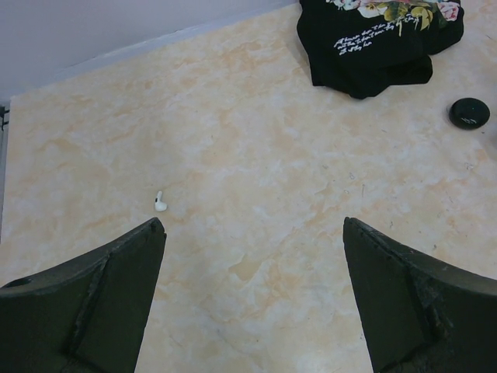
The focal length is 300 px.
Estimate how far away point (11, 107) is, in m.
0.559
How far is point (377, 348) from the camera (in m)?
0.108
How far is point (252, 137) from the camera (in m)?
0.461
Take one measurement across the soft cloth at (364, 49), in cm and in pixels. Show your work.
Physical span: about 22.2 cm
Edge pixels: (305, 49), (443, 49)
Span in the image = 443 - 305 = 138 px
